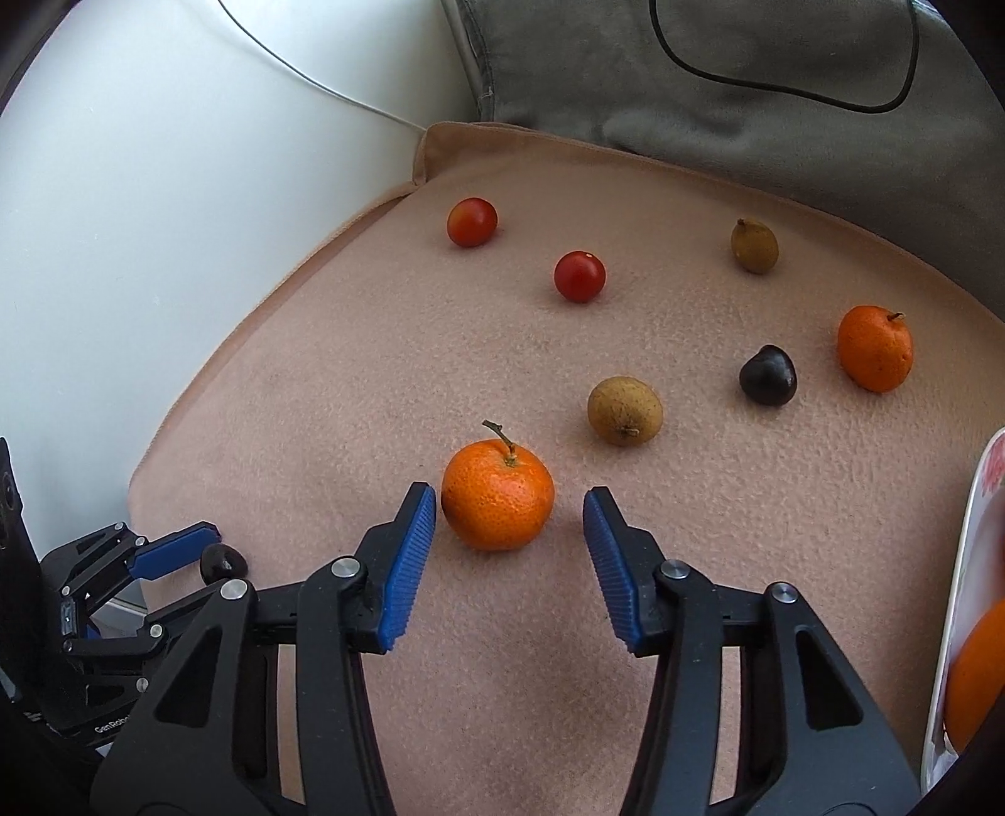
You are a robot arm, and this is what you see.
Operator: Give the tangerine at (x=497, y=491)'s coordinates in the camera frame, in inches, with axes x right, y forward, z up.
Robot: -0.1, 4.4, -1.1
